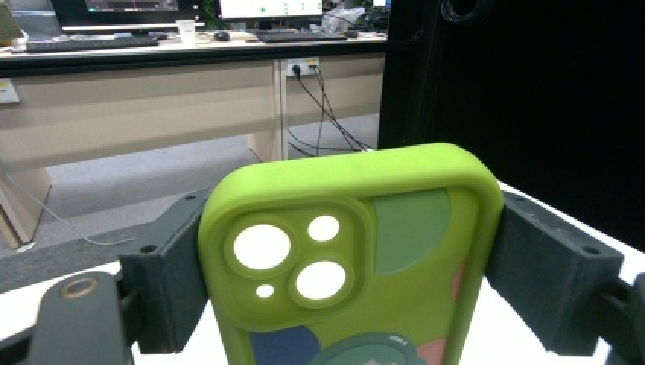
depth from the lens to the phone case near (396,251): 86 millimetres.
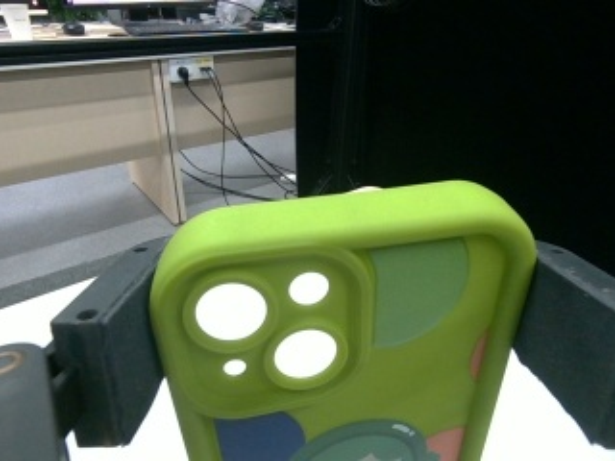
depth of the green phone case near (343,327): 84 millimetres.
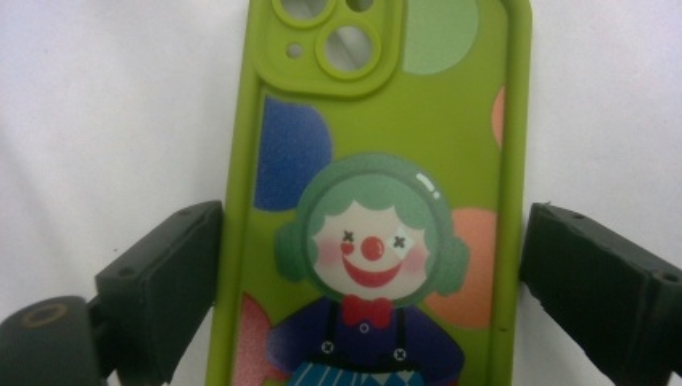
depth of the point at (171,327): 65 millimetres.
